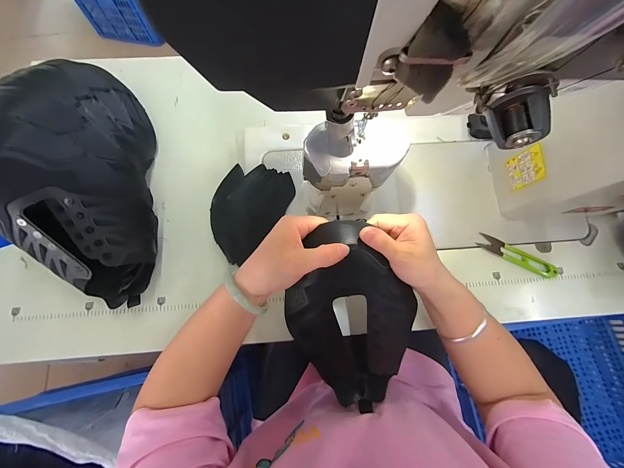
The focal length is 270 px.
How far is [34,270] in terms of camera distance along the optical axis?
1.302ft

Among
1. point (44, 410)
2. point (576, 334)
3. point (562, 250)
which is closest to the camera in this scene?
point (562, 250)

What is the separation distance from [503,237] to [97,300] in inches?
24.47

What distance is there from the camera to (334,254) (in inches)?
9.97

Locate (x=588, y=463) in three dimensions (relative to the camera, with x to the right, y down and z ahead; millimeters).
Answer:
(238, 197, 231)

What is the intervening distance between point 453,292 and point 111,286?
0.42 meters

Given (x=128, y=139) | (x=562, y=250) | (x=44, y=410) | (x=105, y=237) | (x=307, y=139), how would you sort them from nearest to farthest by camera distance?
(x=307, y=139)
(x=105, y=237)
(x=128, y=139)
(x=562, y=250)
(x=44, y=410)

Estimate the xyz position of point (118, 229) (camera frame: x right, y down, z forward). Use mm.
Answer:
(-239, -6, 331)

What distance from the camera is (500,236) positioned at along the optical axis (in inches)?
16.99

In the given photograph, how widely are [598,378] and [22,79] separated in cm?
141.2

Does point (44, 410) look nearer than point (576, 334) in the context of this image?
Yes

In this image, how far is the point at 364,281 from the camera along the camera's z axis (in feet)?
0.94

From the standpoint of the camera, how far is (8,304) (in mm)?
385

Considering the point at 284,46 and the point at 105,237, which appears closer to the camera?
the point at 284,46

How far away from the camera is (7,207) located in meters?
0.28

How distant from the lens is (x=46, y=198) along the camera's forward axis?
294 mm

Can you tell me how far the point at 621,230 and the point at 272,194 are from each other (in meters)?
0.55

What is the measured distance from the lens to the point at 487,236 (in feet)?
1.38

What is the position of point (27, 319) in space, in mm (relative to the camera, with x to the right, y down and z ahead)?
(-402, 121, 380)

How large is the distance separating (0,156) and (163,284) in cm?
21.6

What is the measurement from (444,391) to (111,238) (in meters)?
0.58

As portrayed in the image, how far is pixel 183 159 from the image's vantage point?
45.8cm

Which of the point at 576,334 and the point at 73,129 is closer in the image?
the point at 73,129
